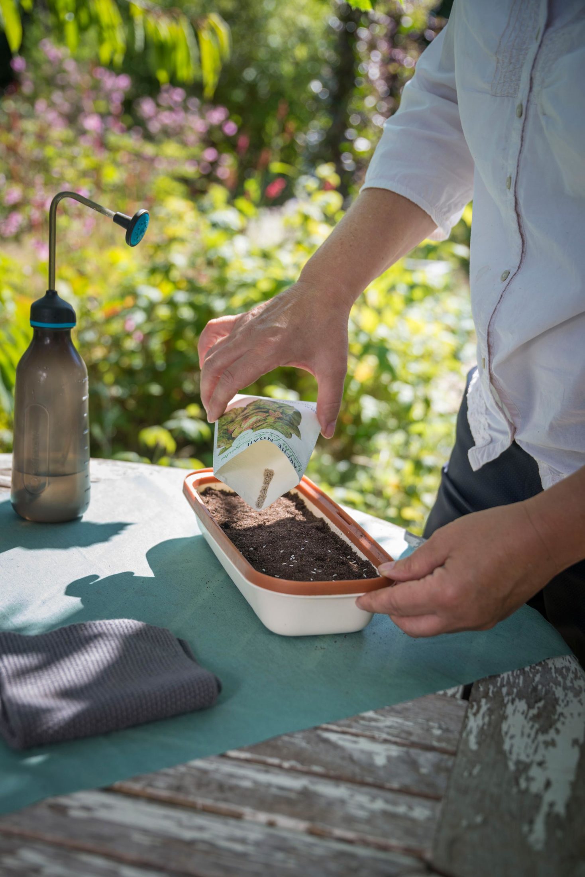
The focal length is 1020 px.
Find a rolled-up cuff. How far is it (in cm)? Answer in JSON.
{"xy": [420, 203], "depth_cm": 103.3}
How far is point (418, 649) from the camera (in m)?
0.829
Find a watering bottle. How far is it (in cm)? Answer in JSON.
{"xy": [55, 397], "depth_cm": 95.1}
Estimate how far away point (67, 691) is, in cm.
71.4
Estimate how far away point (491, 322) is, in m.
0.909
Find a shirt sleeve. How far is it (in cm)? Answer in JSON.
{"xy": [427, 141], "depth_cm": 103.3}
